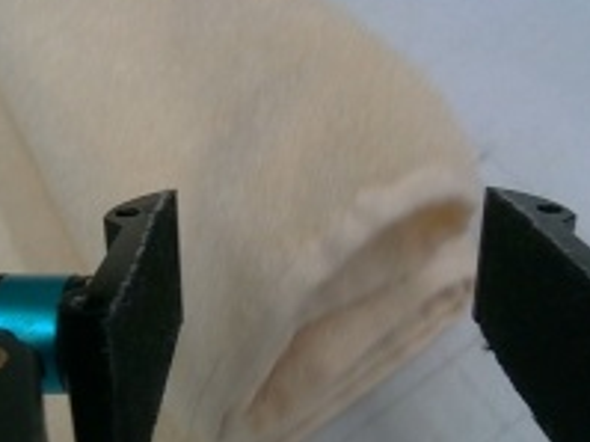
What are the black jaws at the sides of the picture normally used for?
Gripping and picking things up.
Depth-wise, which is further back, the towel at (318, 262) or the surface at (123, 232)?
I think the towel at (318, 262).
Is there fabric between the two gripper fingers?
Yes, there is a piece of fabric between the gripper fingers.
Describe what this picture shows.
A cream-coloured cloth with a folded edge lies on a pale surface, seen between two black gripper fingers, with a shiny teal part at the left.
